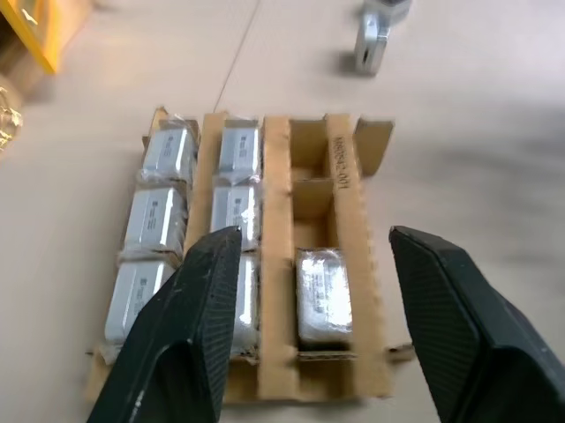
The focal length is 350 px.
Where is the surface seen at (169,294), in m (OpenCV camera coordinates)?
(-0.022, 0.016, 0.068)

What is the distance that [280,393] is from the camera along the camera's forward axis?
157 millimetres

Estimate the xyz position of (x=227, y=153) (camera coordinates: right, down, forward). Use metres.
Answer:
(-0.034, -0.037, 0.215)

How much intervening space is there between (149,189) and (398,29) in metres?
0.321

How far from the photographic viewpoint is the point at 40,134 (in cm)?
28.5

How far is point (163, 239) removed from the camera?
18.5 centimetres

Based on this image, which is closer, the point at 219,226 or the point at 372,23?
the point at 219,226

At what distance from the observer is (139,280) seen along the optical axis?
17.1 cm

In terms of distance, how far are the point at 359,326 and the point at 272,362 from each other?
0.046 m

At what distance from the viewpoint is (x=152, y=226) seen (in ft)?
0.618

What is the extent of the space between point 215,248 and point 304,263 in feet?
0.334

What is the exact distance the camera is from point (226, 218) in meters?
0.190

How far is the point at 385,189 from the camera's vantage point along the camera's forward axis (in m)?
0.259

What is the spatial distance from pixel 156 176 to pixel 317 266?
4.24 inches

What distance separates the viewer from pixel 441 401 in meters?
0.071

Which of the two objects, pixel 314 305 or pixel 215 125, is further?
pixel 215 125

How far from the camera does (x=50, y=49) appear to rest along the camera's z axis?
288 millimetres

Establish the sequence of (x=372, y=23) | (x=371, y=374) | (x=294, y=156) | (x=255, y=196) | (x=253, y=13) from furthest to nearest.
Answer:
(x=253, y=13)
(x=372, y=23)
(x=294, y=156)
(x=255, y=196)
(x=371, y=374)

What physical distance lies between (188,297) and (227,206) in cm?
12.9

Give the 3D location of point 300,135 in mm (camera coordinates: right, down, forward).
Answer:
(13, -55, 244)

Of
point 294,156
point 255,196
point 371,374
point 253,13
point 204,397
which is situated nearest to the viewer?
point 204,397
